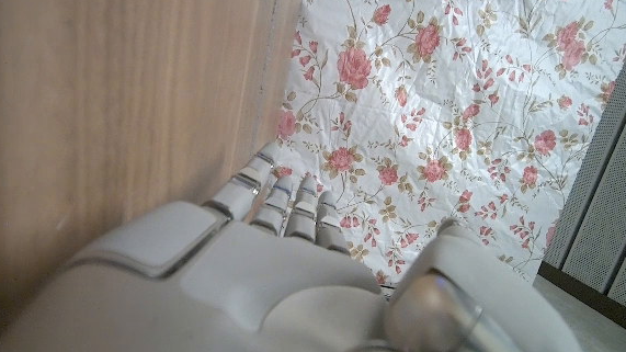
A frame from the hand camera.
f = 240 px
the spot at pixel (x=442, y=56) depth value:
0.559m.
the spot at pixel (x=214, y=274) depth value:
0.060m.
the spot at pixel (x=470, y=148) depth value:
0.606m.
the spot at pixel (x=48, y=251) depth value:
0.069m.
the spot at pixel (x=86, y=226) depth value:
0.080m.
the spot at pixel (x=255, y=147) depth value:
0.329m.
